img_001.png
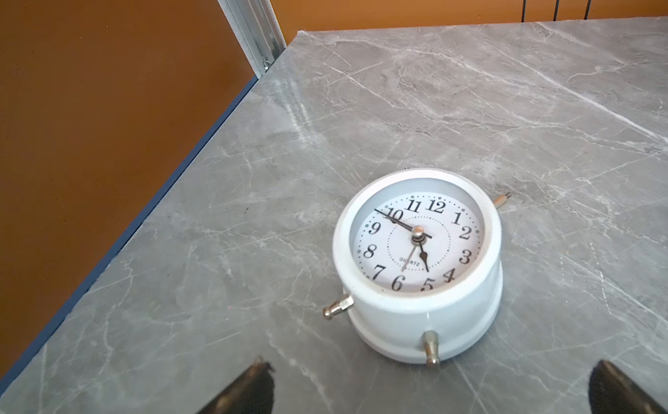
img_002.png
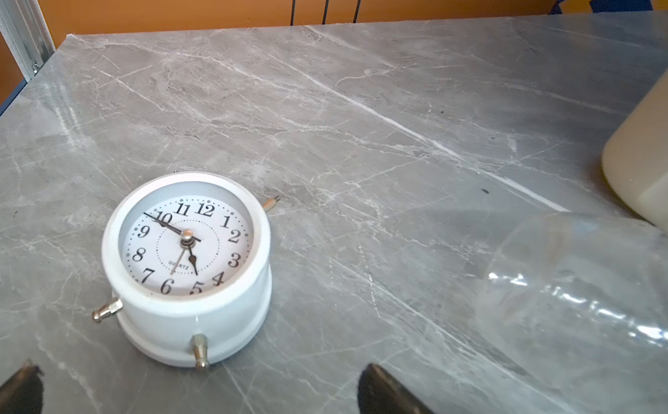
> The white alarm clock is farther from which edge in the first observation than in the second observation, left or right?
left
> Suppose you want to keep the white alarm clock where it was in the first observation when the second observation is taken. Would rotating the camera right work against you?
yes
